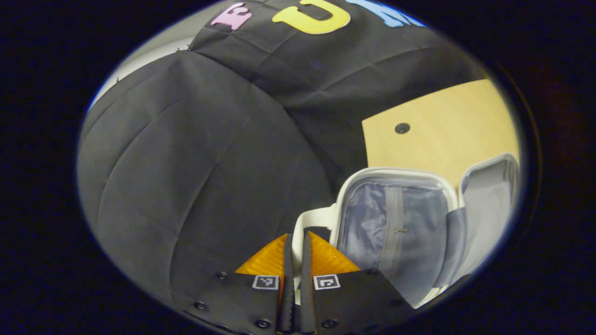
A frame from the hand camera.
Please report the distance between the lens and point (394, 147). 0.426 meters.
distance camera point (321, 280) 0.055 meters.
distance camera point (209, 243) 0.380 meters.
